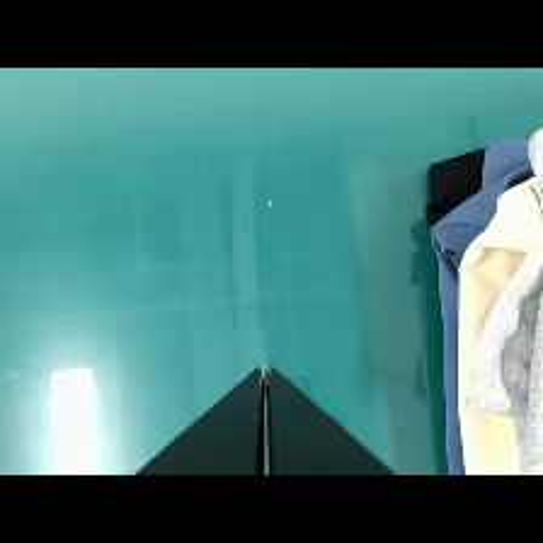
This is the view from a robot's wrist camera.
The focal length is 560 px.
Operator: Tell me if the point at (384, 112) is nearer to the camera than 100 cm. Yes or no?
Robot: yes
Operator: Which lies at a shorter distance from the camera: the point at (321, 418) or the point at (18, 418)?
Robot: the point at (321, 418)
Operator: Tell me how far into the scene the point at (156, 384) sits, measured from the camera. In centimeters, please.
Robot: ~48.8 cm
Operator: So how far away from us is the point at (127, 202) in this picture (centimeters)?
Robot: ~51.9 cm
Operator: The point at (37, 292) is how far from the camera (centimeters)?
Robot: ~51.2 cm
